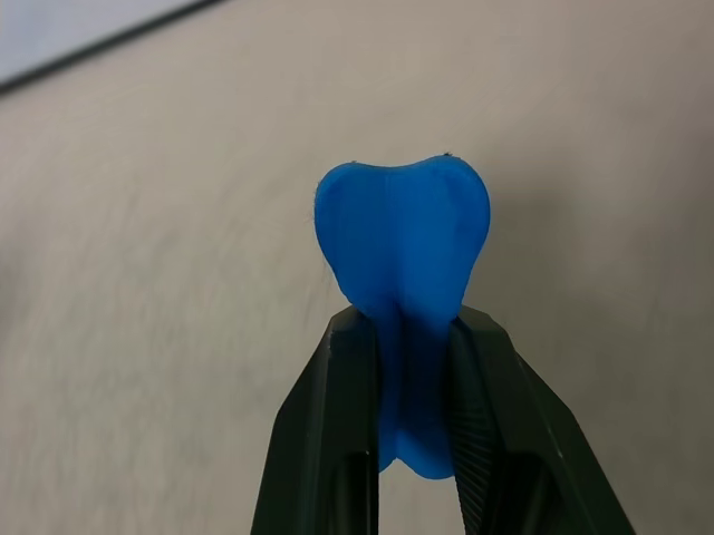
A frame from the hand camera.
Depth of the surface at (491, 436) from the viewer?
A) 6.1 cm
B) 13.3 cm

A

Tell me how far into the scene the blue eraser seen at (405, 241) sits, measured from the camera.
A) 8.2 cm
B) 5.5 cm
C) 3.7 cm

A

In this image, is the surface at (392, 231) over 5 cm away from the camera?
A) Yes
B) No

A

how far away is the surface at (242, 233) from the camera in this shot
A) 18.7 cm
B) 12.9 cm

A

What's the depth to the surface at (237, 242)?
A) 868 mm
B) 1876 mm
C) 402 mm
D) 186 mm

D

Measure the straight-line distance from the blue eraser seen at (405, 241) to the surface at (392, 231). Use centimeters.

0.3 cm

